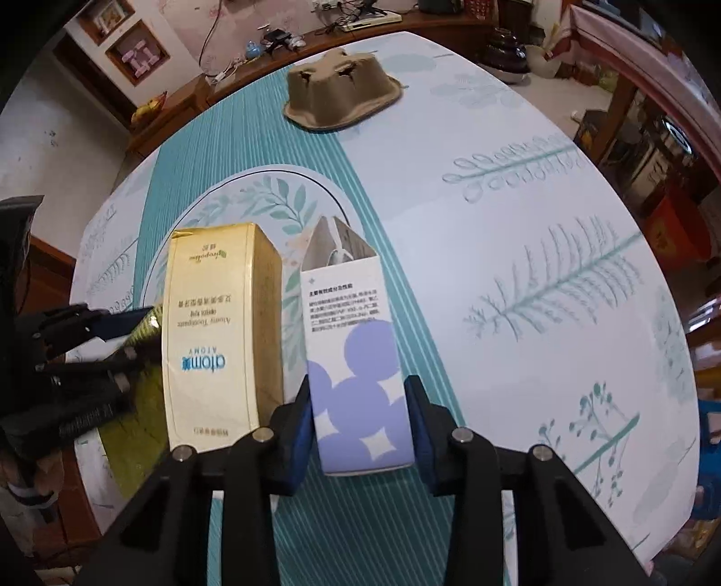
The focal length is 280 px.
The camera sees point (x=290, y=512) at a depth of 11.9 cm.
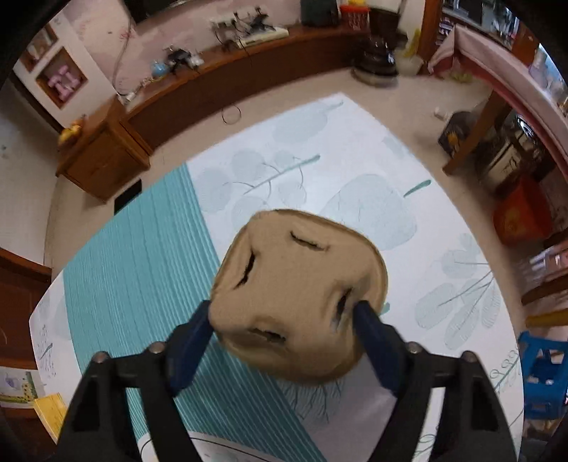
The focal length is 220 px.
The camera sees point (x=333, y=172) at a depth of 15.2 cm.
